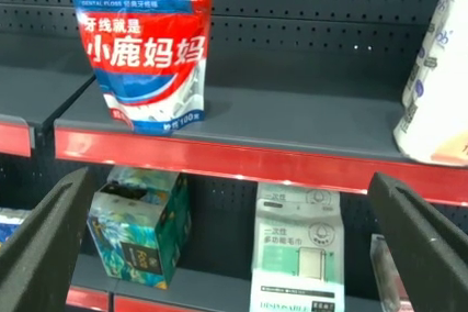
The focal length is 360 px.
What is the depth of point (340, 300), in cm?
64.1
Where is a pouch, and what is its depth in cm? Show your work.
Position in the image: (148, 56)
Edge pixels: (91, 65), (205, 65)
Span in pixels = 205 - 91 = 114 px
True span: about 12.4 cm
Distance = focal length * true span / span in pixels = 360 * 12.4 / 114 = 39.2 cm
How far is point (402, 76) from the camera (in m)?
0.535
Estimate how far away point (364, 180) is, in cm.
39.6
